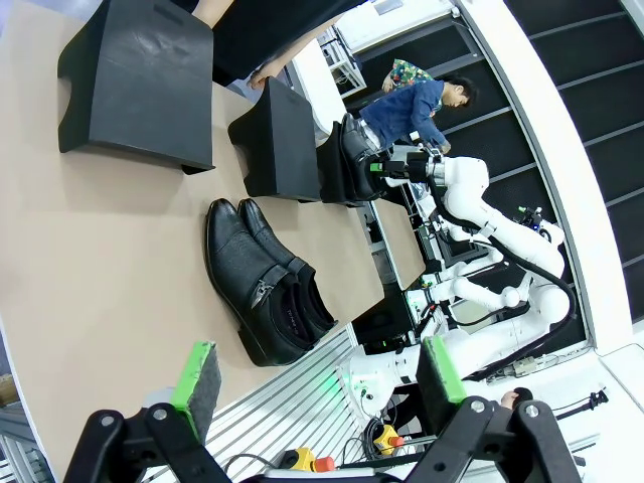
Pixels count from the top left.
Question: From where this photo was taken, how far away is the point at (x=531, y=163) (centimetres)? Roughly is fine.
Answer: Looks like 441 cm.

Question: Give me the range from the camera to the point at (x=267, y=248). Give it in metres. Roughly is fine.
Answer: Maybe 0.60 m.

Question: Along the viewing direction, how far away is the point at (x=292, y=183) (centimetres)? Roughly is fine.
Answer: I'd say 72 cm.

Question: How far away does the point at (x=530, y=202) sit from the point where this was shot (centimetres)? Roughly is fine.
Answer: About 448 cm from the camera.

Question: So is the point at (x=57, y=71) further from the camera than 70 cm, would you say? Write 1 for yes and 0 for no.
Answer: 0

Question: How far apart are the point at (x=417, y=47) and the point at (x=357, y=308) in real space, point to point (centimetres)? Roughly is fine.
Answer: About 532 cm, straight-line.

